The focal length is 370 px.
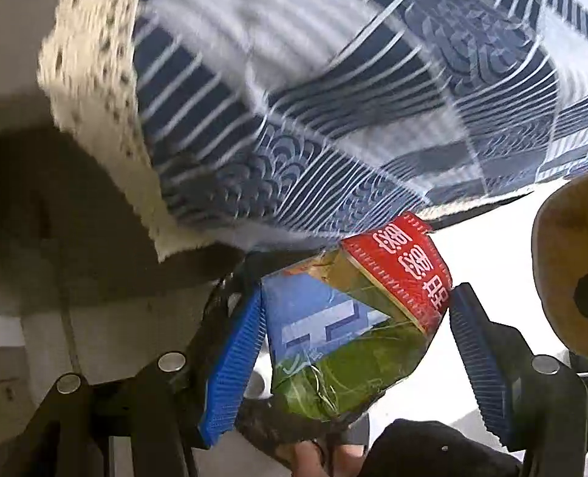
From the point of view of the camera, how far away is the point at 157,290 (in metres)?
0.875

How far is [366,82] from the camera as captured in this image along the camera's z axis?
0.481ft

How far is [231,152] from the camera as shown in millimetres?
157

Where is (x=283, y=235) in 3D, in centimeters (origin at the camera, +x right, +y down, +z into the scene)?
(-0.8, -0.2, 28.5)

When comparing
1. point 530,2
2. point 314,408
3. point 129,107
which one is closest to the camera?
point 314,408

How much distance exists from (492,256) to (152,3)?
1254 mm

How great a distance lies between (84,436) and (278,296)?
0.224 ft

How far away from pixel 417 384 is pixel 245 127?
3.445 ft

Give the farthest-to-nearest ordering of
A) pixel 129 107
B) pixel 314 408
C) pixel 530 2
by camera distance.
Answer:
pixel 530 2, pixel 129 107, pixel 314 408

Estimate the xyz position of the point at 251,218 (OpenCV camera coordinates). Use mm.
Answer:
(-26, -12, 230)

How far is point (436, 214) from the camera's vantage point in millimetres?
474

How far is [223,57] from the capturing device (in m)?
0.119

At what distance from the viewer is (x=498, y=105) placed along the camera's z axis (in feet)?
0.613

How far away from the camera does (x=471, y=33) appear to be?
146mm

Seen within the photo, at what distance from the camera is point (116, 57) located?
0.354ft

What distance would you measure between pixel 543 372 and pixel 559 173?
48.9 cm

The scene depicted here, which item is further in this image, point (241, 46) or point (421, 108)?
point (421, 108)

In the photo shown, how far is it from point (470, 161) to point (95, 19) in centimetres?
29.4

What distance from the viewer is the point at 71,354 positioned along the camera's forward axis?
791mm

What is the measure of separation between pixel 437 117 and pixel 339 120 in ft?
0.192

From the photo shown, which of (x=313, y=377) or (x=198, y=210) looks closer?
(x=313, y=377)

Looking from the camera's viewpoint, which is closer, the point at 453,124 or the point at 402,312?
the point at 402,312

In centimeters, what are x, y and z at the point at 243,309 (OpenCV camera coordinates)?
(-1.5, 2.0, 10.4)
